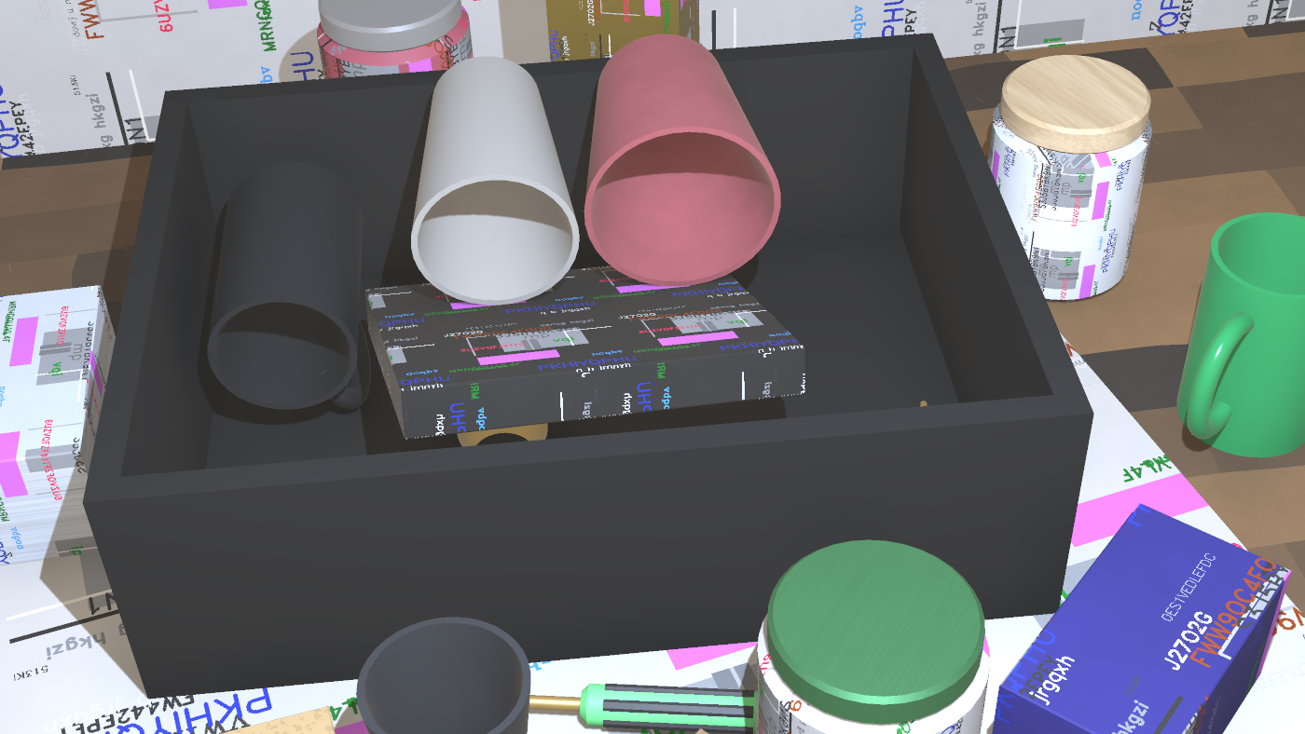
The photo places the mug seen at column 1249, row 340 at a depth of 33 inches.
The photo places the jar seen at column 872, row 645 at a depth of 26 inches.
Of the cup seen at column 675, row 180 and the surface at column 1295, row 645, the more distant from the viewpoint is the cup seen at column 675, row 180.
